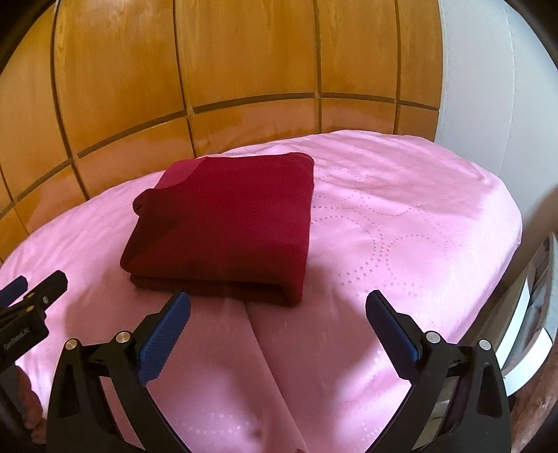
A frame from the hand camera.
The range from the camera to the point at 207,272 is 188 mm.
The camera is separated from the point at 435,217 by 274 mm.
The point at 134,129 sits 429 mm from the camera.
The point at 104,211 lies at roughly 357 mm from the camera.
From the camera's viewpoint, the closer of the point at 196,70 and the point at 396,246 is the point at 396,246.
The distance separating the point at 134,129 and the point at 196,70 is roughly 226 mm.
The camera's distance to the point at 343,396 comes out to 124 mm.
